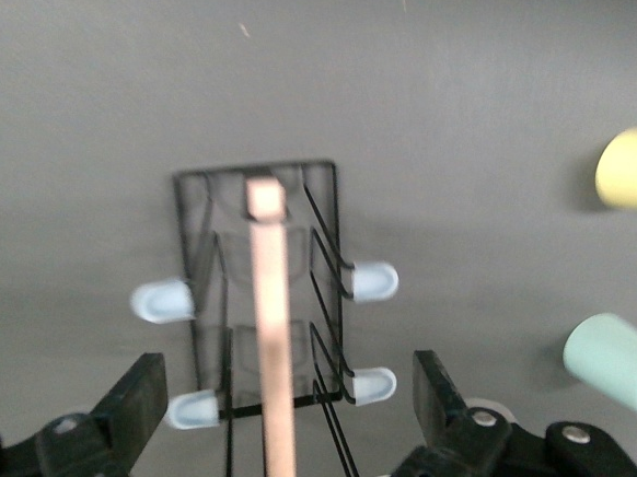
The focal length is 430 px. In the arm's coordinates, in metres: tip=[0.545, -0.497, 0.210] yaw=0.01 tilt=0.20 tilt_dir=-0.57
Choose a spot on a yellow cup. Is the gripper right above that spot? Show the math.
Yellow cup: at (632, 164)
Going straight down, the gripper lands at: (276, 303)
Error right in the image ≈ 0.325 m
Error up in the image ≈ 0.061 m
Image right, in the arm's axes = (cos(yaw), sin(yaw)) = (cos(0.01), sin(0.01)) = (1.000, 0.010)
Image up, in the arm's axes = (-sin(yaw), cos(yaw)) = (-0.010, 1.000)
Move = error right × image right + error up × image up = 0.325 × (1.000, 0.010) + 0.061 × (-0.010, 1.000) = (0.324, 0.064) m
New position = tip + move = (0.545, -0.497) + (0.324, 0.064) = (0.869, -0.433) m
Length of the move = √(0.324² + 0.064²) = 0.330 m
Lined up (within 0.02 m)? 0.330 ≥ 0.02, so no
